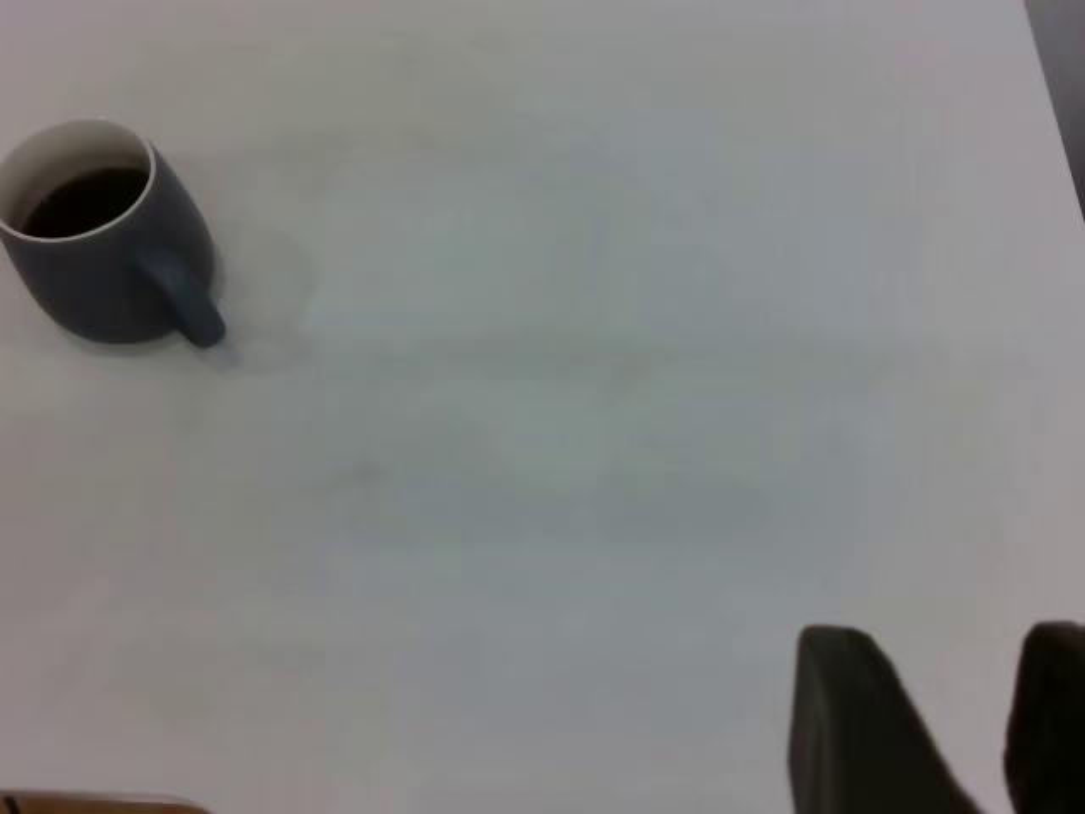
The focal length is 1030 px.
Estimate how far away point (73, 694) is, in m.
0.464
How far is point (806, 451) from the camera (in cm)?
52.7
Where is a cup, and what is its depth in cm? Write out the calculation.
Location: (102, 253)
Edges: (33, 294), (191, 198)
Size in the image = sqrt((191 - 33)^2 + (294 - 198)^2) = 185 px
True size ≈ 9.2 cm
Depth = focal length * true size / size in the image = 1030 * 9.2 / 185 = 51.2 cm
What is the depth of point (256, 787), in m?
0.445
